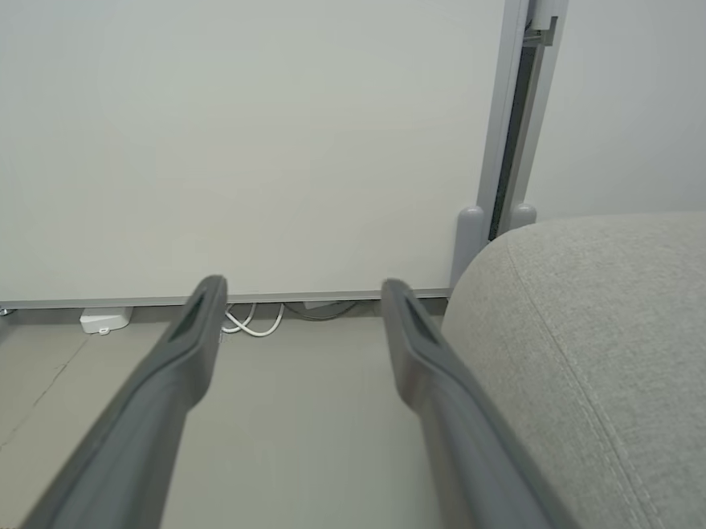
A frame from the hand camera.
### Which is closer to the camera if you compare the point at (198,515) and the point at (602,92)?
point at (198,515)

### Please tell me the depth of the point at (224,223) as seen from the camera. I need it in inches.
25.7

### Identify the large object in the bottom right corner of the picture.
It is a rounded, padded piece of furniture covered in light grey-beige fabric.

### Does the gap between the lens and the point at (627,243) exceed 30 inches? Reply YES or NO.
NO

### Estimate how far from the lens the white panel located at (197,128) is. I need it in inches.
22.3

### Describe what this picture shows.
Two grey gripper fingers point towards a large white panel above a grey floor, with cables showing beneath the panel and a rounded fabric-covered piece of furniture to one side.

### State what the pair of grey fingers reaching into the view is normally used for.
gripping and picking up objects

